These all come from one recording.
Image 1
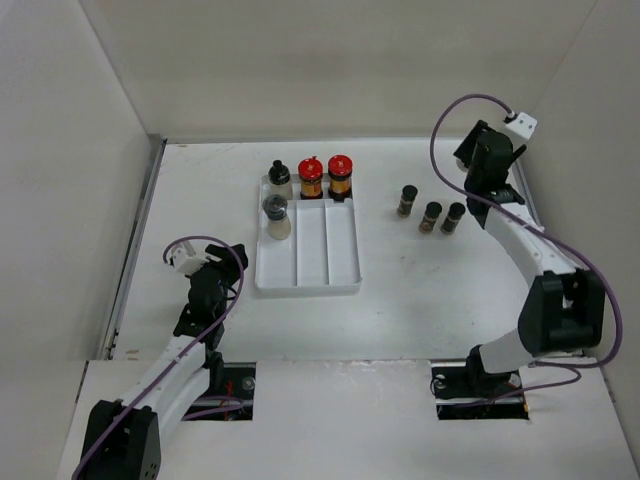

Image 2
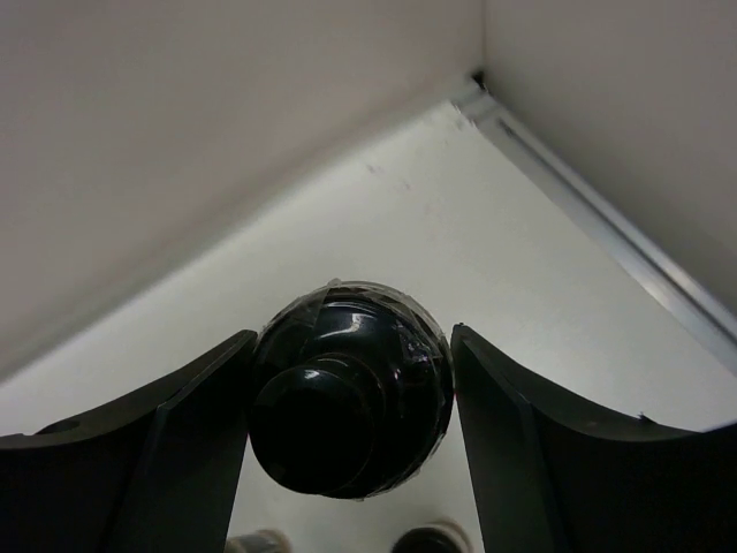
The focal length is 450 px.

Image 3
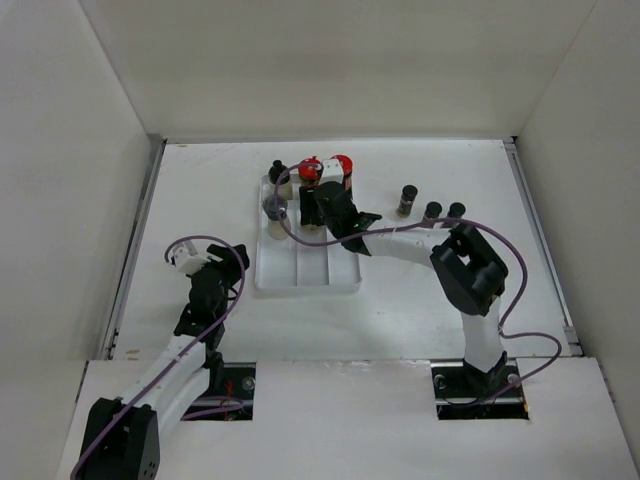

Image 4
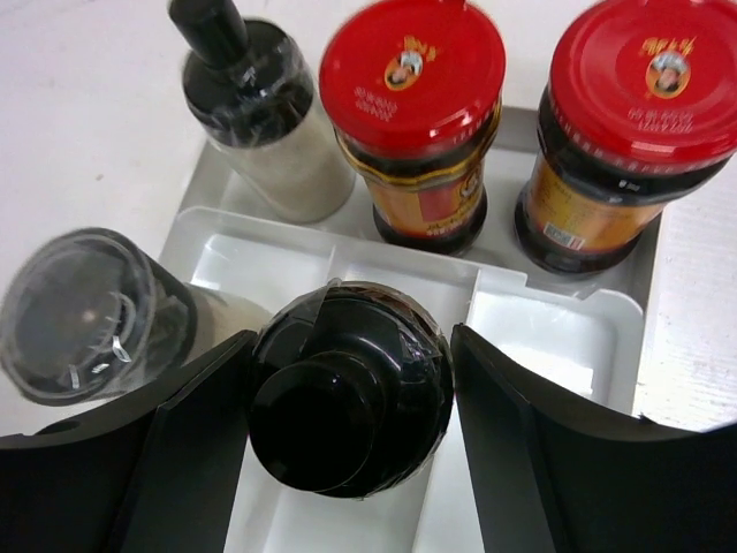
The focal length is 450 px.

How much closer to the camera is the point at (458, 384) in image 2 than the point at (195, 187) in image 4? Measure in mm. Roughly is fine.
149 millimetres
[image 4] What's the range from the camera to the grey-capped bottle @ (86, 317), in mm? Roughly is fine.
148 millimetres
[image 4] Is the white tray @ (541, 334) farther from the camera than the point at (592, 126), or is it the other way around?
the white tray @ (541, 334)
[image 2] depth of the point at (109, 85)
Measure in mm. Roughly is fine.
308 millimetres
